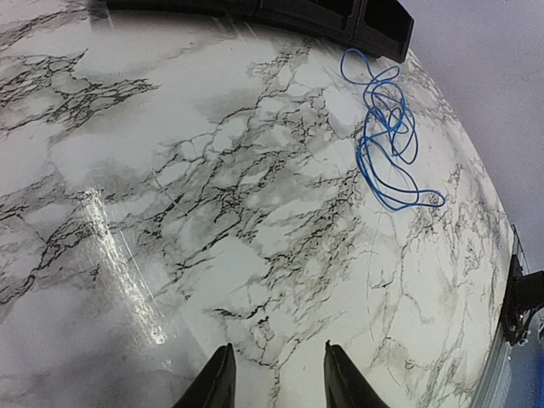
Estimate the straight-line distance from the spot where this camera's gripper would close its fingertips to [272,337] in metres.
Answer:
0.05

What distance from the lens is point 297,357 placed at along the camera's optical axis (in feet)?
0.46

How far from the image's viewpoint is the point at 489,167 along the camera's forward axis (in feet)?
1.66

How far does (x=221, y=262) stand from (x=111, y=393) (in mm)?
83

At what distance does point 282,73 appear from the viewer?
221 mm

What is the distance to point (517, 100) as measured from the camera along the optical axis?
0.41m

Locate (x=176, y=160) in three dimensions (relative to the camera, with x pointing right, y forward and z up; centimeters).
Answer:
(-5.4, 14.6, 2.6)

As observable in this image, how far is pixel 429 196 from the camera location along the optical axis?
0.28m

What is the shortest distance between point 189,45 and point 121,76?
0.199ft

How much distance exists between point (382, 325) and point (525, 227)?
1.922 ft

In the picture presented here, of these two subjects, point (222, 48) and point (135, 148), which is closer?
point (135, 148)

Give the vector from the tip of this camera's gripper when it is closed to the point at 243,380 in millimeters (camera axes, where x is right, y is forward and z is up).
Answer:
(-17, 30, -30)

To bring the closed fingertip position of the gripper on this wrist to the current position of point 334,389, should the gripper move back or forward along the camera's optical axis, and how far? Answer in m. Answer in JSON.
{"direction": "back", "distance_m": 0.019}

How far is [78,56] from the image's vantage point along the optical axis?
131 millimetres

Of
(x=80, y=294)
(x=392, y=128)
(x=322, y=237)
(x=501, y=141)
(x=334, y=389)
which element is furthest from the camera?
(x=501, y=141)

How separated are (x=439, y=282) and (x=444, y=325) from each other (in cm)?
4.1

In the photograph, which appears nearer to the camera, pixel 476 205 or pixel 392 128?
pixel 392 128

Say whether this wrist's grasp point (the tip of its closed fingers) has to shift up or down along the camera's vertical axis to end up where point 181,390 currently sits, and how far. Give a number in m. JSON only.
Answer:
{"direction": "down", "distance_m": 0.028}

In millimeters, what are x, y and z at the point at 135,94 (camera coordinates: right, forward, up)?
(-83, 145, 67)

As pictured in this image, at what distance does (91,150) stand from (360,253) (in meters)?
0.18

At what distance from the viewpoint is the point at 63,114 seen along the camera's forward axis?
0.12 m

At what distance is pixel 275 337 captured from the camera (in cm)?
14.0

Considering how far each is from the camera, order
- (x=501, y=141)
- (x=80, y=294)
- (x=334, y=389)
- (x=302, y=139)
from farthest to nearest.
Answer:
(x=501, y=141)
(x=302, y=139)
(x=80, y=294)
(x=334, y=389)

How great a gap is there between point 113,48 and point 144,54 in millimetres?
22

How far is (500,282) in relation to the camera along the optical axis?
0.34 meters

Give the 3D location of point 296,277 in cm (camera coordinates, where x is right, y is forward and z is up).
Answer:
(1.1, 15.9, -3.8)

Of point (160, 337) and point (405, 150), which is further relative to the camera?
point (405, 150)
